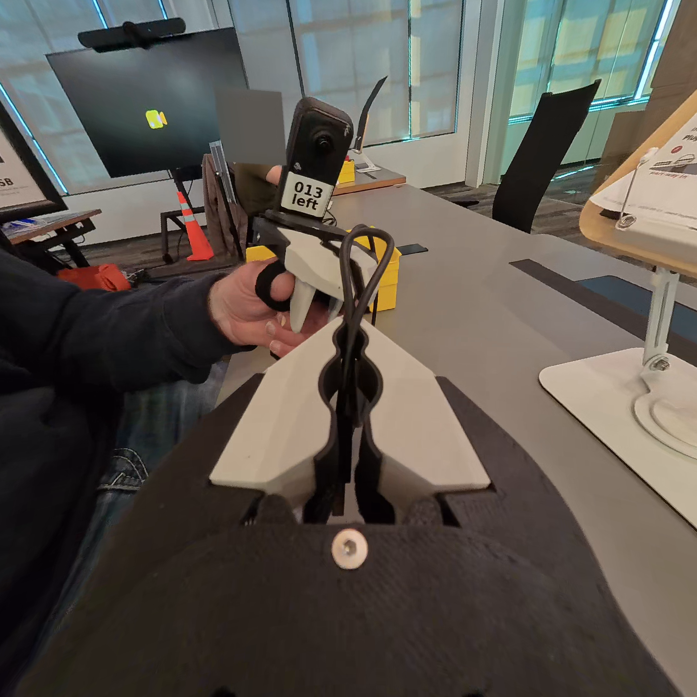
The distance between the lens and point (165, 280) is 299.2 centimeters.
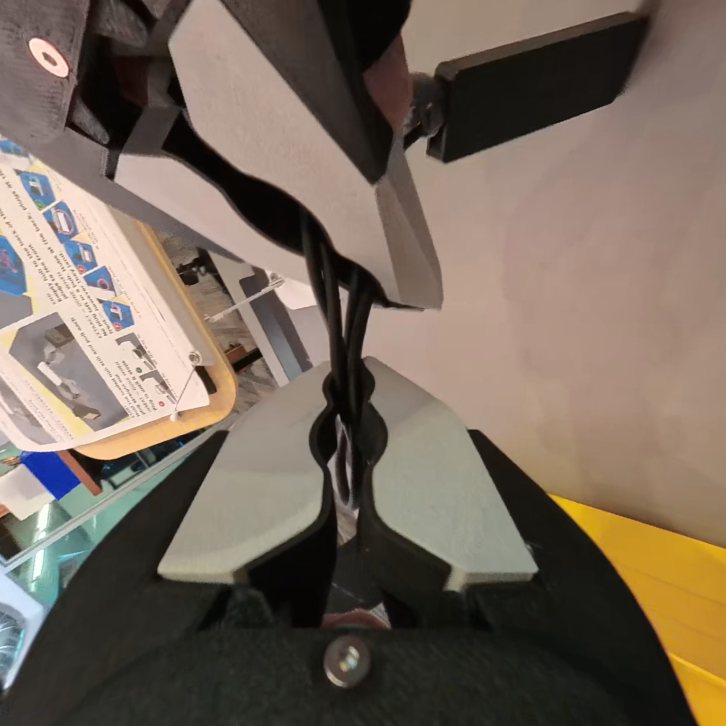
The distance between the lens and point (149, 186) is 10.2 centimeters.
